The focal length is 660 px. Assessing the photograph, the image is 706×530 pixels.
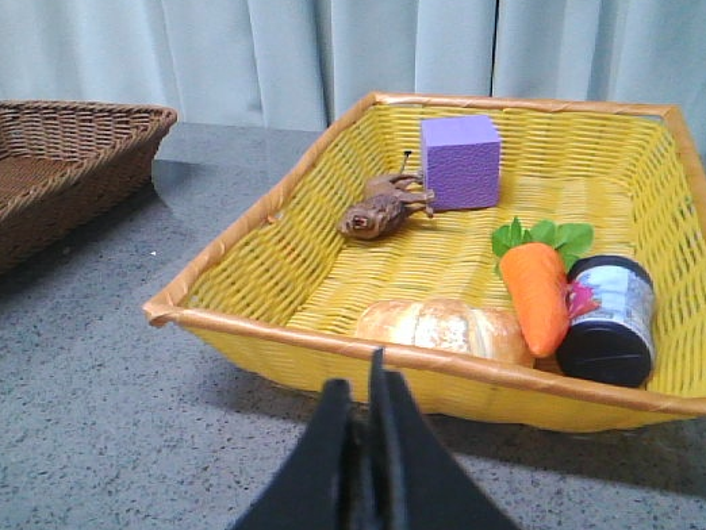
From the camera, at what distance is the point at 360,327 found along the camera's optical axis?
0.363 meters

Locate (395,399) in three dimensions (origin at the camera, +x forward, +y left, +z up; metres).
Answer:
(0.102, -0.007, -0.021)

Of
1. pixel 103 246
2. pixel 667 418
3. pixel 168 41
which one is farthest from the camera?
pixel 168 41

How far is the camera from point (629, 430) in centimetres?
35.1

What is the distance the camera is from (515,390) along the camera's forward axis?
303 mm

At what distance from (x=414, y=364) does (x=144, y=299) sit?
0.828 ft

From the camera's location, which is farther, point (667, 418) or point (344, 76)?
point (344, 76)

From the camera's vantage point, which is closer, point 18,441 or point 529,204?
point 18,441

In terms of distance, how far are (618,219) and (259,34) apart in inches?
18.00

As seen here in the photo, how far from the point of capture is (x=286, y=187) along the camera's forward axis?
50.1 centimetres

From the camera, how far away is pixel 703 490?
1.038 ft

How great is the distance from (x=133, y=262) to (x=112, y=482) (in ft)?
0.767

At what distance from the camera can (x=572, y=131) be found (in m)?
0.599

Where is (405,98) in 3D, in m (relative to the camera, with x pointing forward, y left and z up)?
(0.626, -0.049, 0.158)

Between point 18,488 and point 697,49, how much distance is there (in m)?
0.697

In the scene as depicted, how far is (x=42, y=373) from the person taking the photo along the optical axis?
0.410 metres

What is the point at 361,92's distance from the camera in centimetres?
78.0

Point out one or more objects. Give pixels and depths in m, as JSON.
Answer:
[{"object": "brown toy animal", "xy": [378, 207], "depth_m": 0.515}, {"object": "yellow basket", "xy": [263, 227], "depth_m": 0.457}, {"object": "toy carrot", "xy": [541, 291], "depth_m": 0.356}, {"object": "bread roll", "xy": [442, 327], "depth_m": 0.332}, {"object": "purple cube", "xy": [459, 162], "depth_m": 0.540}, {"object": "dark jar", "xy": [607, 319], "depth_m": 0.344}]
